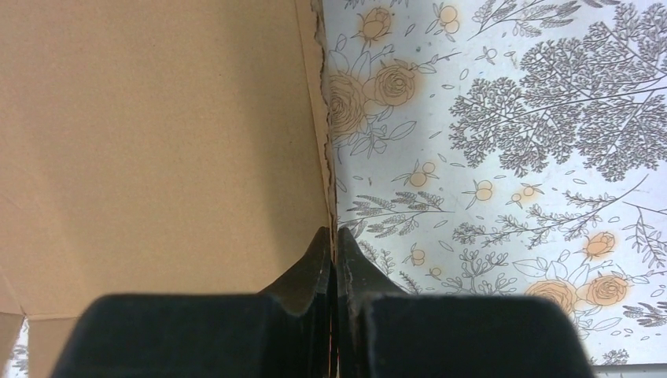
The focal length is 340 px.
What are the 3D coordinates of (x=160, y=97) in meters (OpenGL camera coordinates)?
(-0.112, 0.061, -0.215)

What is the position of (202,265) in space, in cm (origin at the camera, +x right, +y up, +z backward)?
(-9.9, -5.4, -25.0)

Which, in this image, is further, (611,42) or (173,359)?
(611,42)

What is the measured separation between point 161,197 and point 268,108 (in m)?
0.100

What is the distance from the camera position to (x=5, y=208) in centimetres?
24.4

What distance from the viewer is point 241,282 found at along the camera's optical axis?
25.1 centimetres

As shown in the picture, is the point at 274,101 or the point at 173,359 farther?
the point at 274,101

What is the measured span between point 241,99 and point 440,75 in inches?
5.05

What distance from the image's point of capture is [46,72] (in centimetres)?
21.3

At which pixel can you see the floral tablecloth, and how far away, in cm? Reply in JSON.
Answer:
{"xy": [512, 157], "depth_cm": 23.1}

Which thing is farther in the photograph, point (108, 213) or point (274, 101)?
point (108, 213)

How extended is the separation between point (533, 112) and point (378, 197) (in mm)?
117

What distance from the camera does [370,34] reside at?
21.8 centimetres

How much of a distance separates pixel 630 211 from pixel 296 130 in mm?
235

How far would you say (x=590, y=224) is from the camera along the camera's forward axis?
0.783ft

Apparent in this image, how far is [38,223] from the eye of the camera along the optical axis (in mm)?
247

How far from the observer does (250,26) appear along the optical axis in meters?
0.198

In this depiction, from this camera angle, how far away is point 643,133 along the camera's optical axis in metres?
0.217
